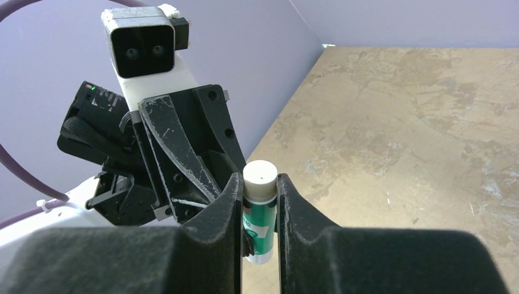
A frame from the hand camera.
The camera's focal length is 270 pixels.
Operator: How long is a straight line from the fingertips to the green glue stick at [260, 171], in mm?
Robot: 18 mm
